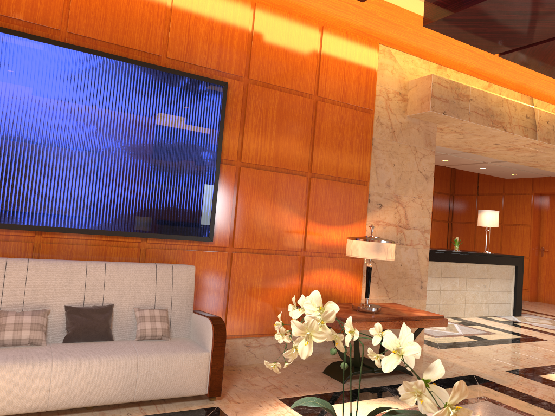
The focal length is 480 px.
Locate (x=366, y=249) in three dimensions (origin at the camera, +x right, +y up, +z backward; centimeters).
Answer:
(79, -54, -430)

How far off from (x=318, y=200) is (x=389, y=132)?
129cm

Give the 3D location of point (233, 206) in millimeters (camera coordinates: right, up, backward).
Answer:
(-410, -166, -4462)

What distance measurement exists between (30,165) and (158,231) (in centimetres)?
109

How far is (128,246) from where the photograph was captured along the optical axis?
397cm

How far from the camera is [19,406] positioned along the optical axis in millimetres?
2879

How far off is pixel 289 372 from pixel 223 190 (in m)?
1.76

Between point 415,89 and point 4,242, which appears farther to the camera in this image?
point 415,89

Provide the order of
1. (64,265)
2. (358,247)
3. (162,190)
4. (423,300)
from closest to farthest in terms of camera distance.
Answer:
(64,265) < (162,190) < (358,247) < (423,300)

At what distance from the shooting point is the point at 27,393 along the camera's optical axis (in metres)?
2.89

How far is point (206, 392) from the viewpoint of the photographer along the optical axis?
11.5ft

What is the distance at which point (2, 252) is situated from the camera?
3497 millimetres

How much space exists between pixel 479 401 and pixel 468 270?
15.7ft

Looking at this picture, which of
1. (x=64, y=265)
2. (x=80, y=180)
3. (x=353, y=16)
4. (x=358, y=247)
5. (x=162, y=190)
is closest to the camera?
(x=64, y=265)

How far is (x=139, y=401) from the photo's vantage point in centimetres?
325

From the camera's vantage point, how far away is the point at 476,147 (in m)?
7.15

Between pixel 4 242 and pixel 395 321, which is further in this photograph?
pixel 395 321

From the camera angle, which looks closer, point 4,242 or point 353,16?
point 4,242

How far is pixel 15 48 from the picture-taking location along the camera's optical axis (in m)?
3.52

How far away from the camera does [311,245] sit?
16.0ft

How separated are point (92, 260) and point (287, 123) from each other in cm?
220

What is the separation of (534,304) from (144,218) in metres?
10.5

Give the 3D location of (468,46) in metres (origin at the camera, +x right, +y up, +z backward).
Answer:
(2.46, 1.84, -6.21)
